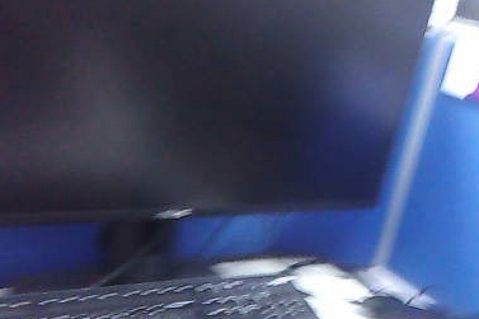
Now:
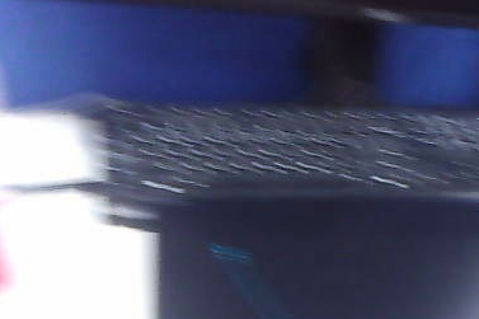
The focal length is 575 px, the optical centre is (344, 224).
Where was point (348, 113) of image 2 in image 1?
[143, 288]
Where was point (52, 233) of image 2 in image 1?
out of view
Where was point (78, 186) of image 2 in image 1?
out of view
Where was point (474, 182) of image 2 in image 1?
out of view
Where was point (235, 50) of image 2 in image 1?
[33, 232]
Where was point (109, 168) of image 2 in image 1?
out of view
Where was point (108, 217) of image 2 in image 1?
out of view
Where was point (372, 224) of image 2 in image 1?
out of view
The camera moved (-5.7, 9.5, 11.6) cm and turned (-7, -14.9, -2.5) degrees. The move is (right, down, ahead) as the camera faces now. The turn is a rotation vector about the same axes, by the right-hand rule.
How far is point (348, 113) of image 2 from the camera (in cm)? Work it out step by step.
In image 1: (143, 288)
Lens distortion: small
Corrected for the turn = (143, 288) rotated by (7, 14.9, 2.5) degrees = (300, 210)
Shift in y = 210 - 113 = 97 px
Pixels from centre = 210 - 224 = -14 px
Depth = (focal length * move down - pixels from centre * move ahead) / shift = (575 * 9.5 - (-14) * 11.6) / 97 = (5462.5 - (-162.4)) / 97 = 5624.9 / 97 = 58.0 cm
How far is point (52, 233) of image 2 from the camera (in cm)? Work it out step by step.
In image 1: out of view, so can't triangulate
Estimated depth ~ 36.9 cm
